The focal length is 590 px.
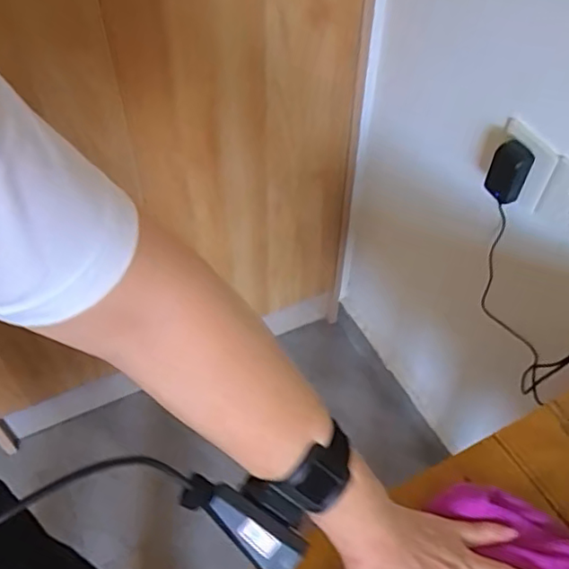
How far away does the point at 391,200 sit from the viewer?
1.106 m

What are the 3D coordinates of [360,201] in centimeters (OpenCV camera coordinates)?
(15.3, -16.8, 119.8)

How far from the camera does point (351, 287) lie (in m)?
1.345

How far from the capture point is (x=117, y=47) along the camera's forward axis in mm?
788

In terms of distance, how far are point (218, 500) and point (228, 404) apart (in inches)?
2.64

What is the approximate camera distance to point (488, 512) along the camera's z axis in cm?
43.4

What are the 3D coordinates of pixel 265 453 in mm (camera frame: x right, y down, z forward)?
(-11, 100, 350)

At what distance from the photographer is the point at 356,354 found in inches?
54.69

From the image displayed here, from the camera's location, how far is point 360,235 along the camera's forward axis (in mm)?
1254

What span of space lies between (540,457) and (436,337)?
66.0 centimetres

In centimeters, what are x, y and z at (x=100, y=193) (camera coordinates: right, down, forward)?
(-8.7, -4.3, 28.0)

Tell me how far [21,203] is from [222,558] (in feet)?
3.189

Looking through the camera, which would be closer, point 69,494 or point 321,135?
point 321,135

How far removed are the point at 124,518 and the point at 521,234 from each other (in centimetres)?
86.1

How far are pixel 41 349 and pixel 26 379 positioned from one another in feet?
0.255

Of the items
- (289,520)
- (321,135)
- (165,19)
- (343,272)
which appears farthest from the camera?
(343,272)

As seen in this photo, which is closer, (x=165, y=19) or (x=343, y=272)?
(x=165, y=19)

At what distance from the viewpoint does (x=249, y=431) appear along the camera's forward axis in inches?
13.61

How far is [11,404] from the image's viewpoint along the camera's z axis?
3.565ft

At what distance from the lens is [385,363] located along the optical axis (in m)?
1.317

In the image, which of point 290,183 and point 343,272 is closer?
point 290,183

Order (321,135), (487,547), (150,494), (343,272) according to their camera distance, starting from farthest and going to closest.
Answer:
(343,272), (150,494), (321,135), (487,547)

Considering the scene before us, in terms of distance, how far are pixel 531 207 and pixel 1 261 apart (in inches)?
26.01
